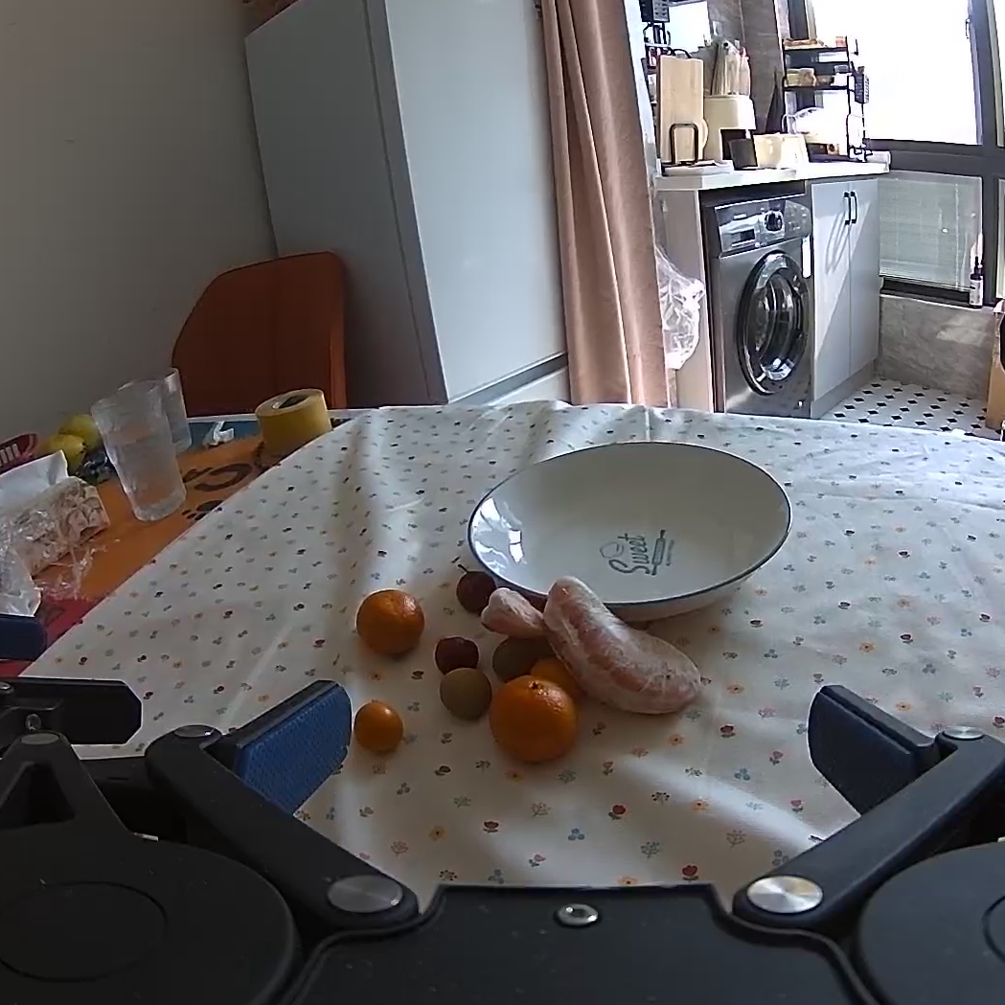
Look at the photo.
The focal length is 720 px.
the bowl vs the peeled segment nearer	The peeled segment.
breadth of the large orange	4.3 cm.
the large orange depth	32.1 cm.
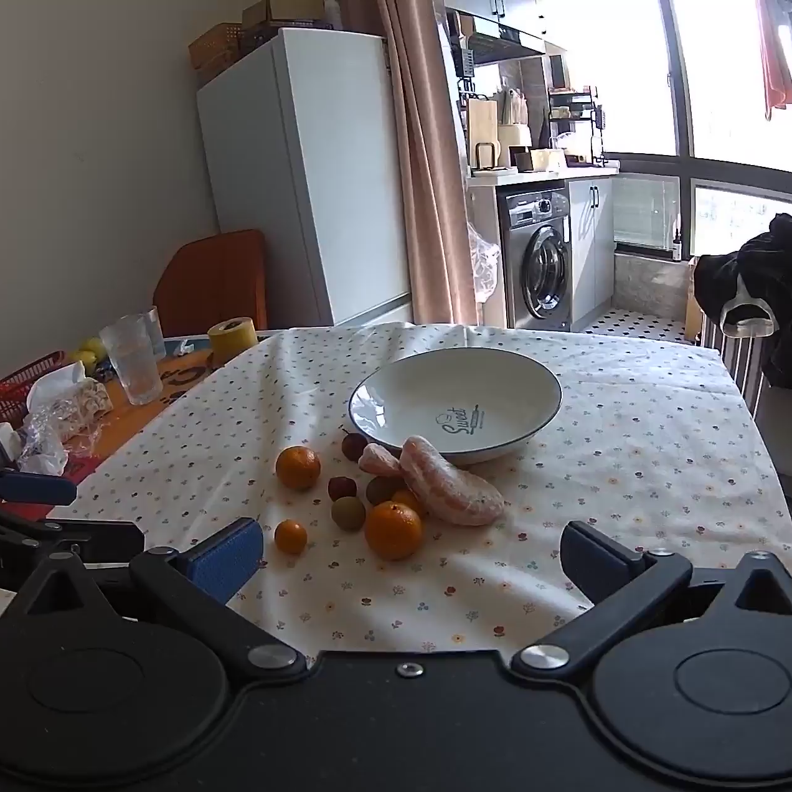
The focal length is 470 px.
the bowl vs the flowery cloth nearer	The flowery cloth.
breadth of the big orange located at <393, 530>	4.3 cm.
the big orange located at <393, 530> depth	31.6 cm.
